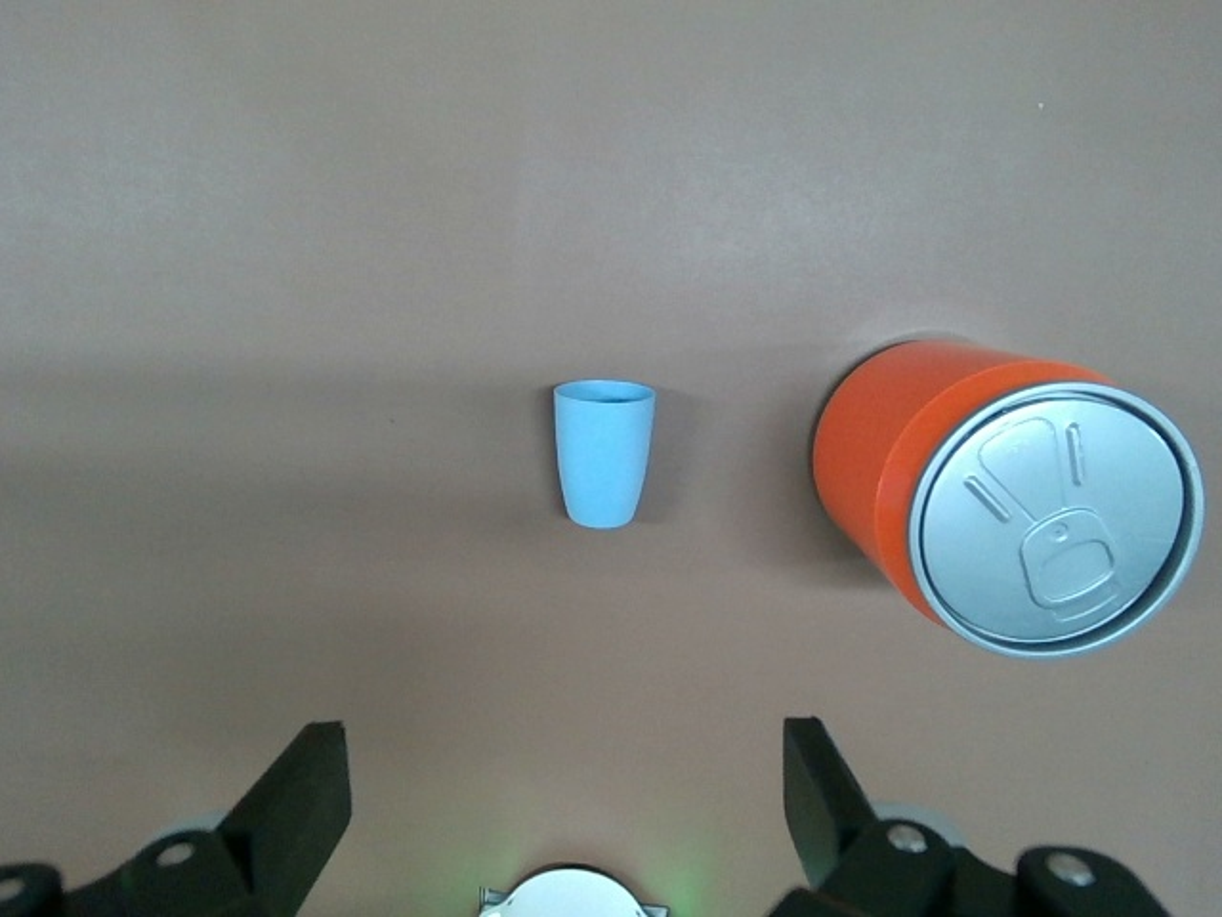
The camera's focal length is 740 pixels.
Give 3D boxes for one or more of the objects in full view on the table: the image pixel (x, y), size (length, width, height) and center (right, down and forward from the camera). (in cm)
- orange can: [1032, 507]; [18.4, 15.9, 20.2]; [24.8, 1.0, 51.0] cm
- blue plastic cup: [604, 428]; [10.7, 7.3, 6.6]; [-0.6, -0.3, 58.7] cm

